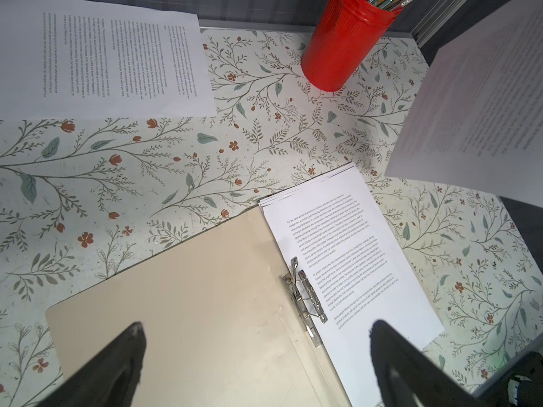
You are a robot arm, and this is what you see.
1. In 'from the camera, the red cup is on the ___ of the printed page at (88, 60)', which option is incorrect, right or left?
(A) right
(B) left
(B) left
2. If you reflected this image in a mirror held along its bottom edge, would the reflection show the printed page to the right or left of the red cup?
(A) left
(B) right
(A) left
